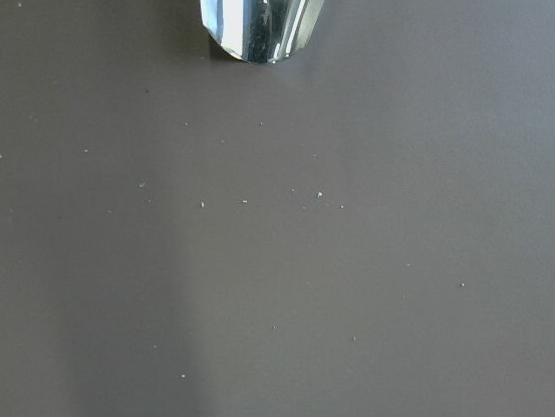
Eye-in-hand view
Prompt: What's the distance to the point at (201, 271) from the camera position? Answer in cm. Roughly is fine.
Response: 32

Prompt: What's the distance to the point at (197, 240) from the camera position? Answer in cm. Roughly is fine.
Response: 32

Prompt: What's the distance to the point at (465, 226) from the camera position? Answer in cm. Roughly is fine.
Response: 33

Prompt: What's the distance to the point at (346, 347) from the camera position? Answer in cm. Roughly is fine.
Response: 33

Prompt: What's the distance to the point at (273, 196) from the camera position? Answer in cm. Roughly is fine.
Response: 32

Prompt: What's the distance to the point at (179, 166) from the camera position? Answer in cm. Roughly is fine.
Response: 32

